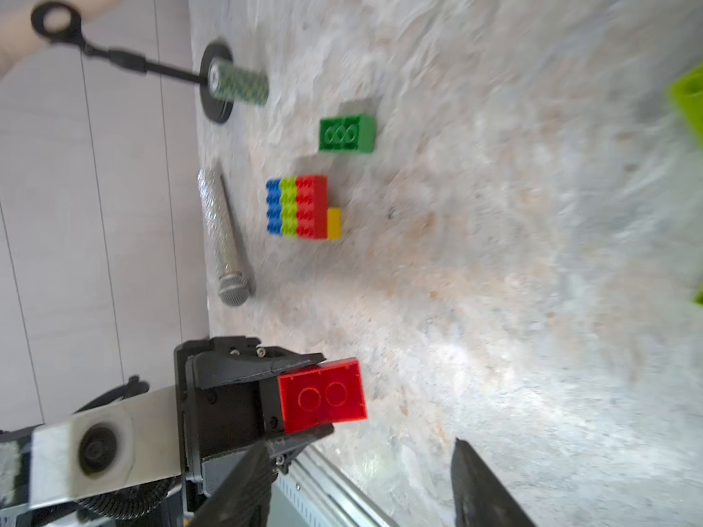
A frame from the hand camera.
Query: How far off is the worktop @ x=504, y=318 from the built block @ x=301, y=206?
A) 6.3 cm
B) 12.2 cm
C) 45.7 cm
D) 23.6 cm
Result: D)
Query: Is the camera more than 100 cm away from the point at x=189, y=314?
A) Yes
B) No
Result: B)
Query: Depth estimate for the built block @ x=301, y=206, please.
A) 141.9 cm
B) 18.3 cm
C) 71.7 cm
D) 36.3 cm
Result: D)
